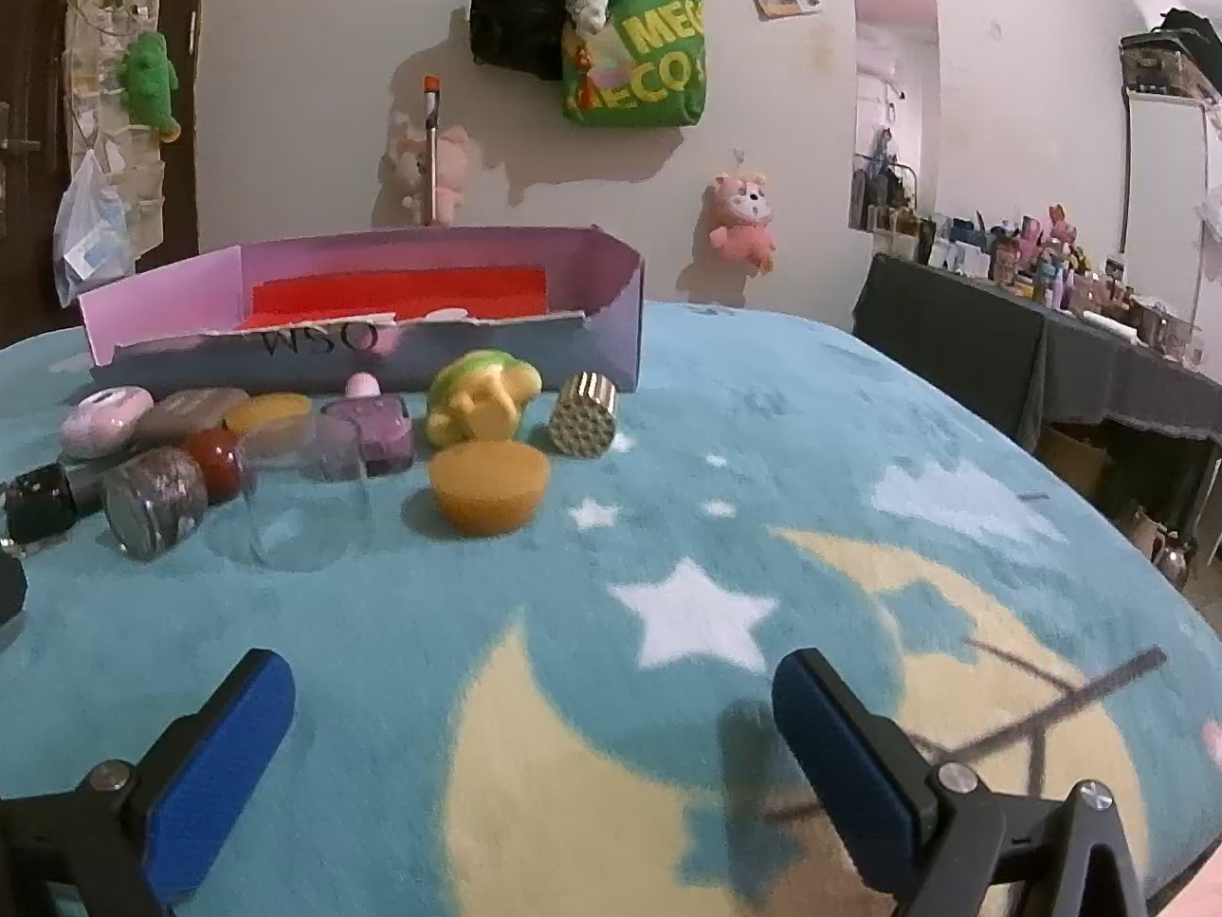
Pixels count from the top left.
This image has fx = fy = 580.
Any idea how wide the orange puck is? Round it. Approximately 3 cm.
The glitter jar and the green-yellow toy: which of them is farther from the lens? The green-yellow toy.
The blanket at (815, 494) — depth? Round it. Approximately 20 cm.
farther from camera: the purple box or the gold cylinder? The purple box.
